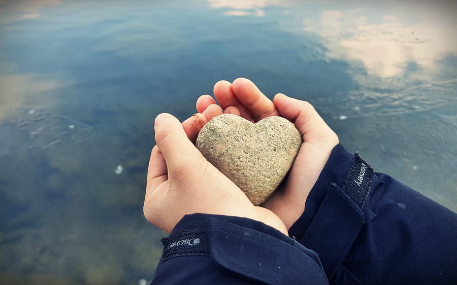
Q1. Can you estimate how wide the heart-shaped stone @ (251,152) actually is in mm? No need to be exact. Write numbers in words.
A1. seventy-one millimetres

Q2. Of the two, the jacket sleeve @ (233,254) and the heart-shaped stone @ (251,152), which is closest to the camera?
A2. the jacket sleeve

